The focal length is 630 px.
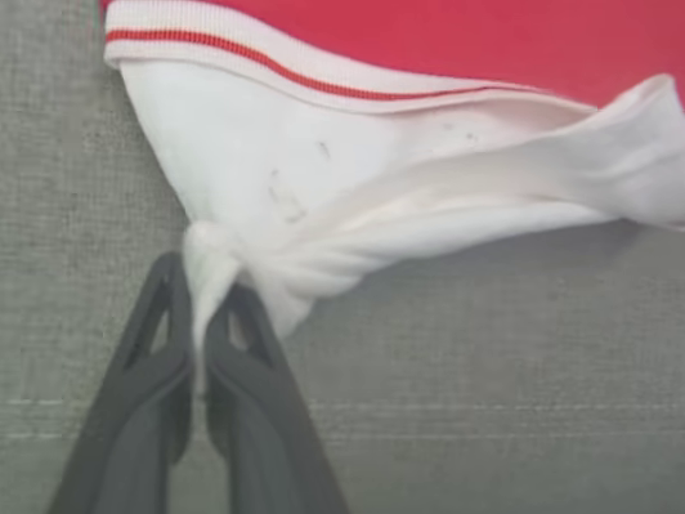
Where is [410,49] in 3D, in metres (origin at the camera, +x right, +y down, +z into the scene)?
(0.019, -0.060, 0.187)

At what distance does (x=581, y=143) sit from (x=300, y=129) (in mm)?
79

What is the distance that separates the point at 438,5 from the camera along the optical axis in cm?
19.7

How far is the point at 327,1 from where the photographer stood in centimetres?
17.7

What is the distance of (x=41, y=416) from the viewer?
0.143 meters

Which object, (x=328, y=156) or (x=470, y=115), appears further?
(x=470, y=115)

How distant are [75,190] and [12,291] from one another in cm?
2.9

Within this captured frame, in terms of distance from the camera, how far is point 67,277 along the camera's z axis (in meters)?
0.145

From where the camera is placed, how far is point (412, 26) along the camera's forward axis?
190 mm

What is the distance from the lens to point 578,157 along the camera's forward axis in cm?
18.8

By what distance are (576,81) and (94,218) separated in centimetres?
15.5

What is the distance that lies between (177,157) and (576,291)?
13.0 cm

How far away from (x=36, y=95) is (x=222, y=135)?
0.155 ft

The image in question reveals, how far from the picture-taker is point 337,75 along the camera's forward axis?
0.558 feet

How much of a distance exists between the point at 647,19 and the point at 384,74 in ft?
0.376

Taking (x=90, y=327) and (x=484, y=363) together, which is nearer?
(x=90, y=327)

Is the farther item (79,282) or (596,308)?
(596,308)

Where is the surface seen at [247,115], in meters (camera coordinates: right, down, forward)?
(-0.024, -0.036, 0.157)

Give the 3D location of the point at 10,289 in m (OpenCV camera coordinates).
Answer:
(-0.078, 0.008, 0.139)

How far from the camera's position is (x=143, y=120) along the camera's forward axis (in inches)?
5.94

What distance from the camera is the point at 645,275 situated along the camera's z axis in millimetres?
217
